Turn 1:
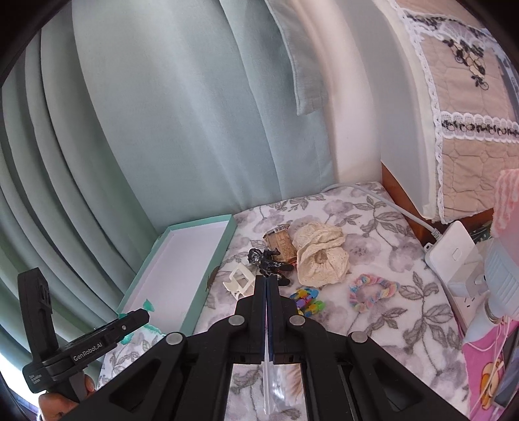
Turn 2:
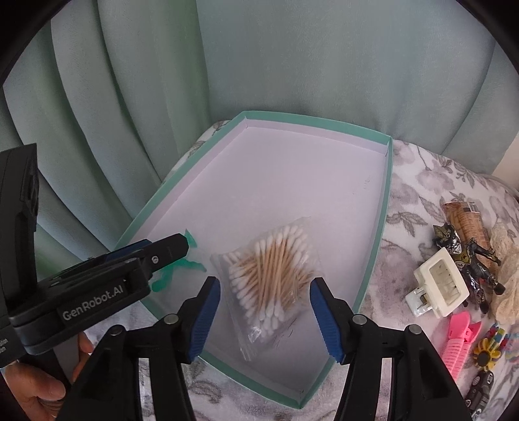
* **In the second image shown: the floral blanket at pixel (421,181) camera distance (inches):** 7.4
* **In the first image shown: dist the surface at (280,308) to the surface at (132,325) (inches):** 7.1
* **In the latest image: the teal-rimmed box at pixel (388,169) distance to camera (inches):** 7.0
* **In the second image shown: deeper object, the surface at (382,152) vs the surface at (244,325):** surface at (382,152)
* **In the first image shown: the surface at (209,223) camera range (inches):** 19.3
